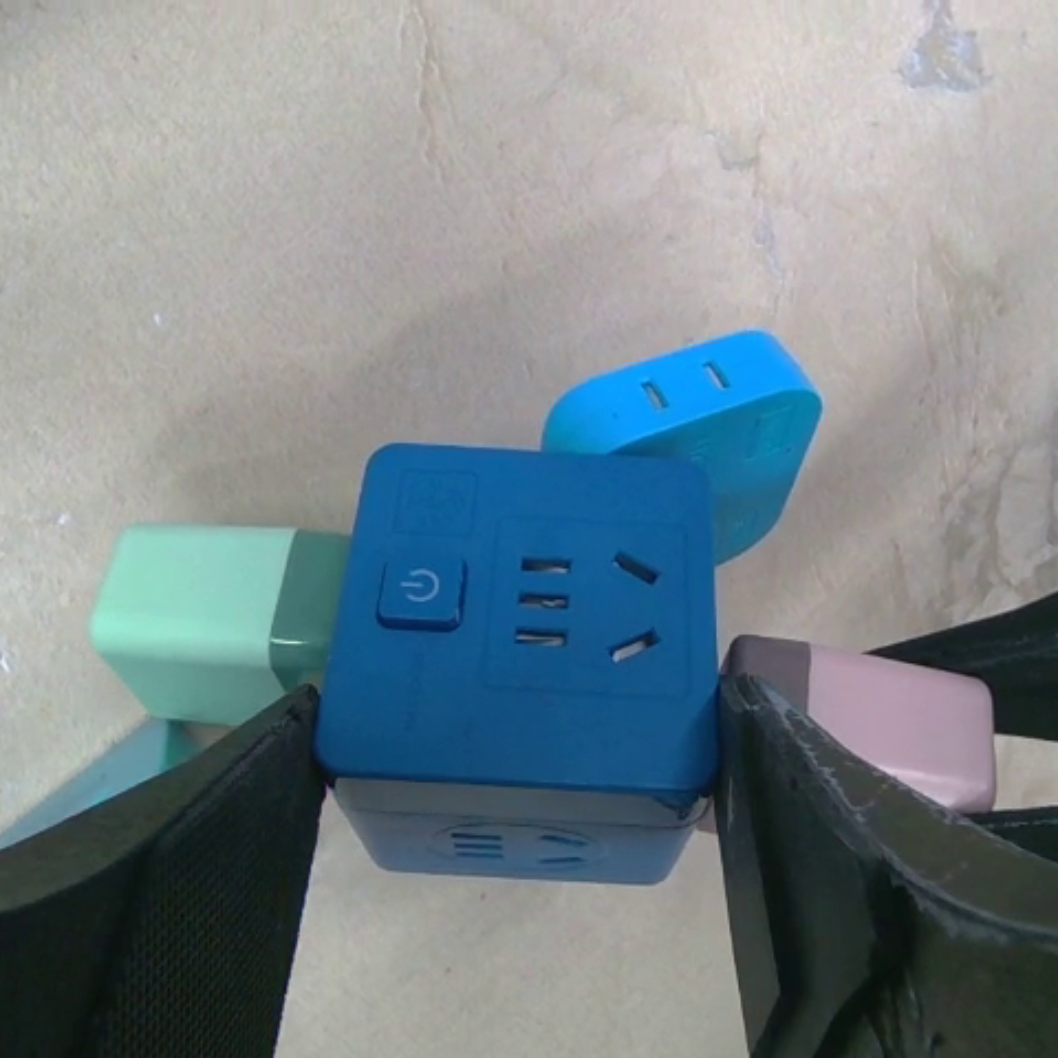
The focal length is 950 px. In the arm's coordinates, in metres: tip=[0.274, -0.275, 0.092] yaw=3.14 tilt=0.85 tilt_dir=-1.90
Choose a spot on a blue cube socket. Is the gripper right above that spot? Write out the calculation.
Blue cube socket: at (514, 715)
Spot straight below the gripper: (534, 692)
Gap right in the picture ≈ -0.006 m
Gap up in the picture ≈ -0.001 m
Picture right, in the arm's axes = (cos(yaw), sin(yaw)) = (cos(3.14), sin(3.14)) = (-1.000, 0.002)
Picture up, in the arm's axes = (-sin(yaw), cos(yaw)) = (-0.002, -1.000)
Move = gap right × picture right + gap up × picture up = -0.006 × (-1.000, 0.002) + (-0.001) × (-0.002, -1.000) = (0.006, 0.001) m
Target = tip + move = (0.274, -0.275) + (0.006, 0.001) = (0.280, -0.274) m
Distance to move = √(0.006² + 0.001²) = 0.006 m
Lined up (within 0.02 m)? 0.006 < 0.02, so yes
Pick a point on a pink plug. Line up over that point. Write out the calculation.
Pink plug: at (904, 715)
Spot straight below the gripper: (534, 692)
Gap right in the picture ≈ 0.058 m
Gap up in the picture ≈ -0.005 m
Picture right, in the arm's axes = (cos(yaw), sin(yaw)) = (cos(3.14), sin(3.14)) = (-1.000, 0.002)
Picture up, in the arm's axes = (-sin(yaw), cos(yaw)) = (-0.002, -1.000)
Move = gap right × picture right + gap up × picture up = 0.058 × (-1.000, 0.002) + (-0.005) × (-0.002, -1.000) = (-0.058, 0.005) m
Target = tip + move = (0.274, -0.275) + (-0.058, 0.005) = (0.216, -0.270) m
Distance to move = √((-0.058)² + 0.005²) = 0.058 m
Lined up before the move (within 0.02 m)? 0.058 ≥ 0.02, so no
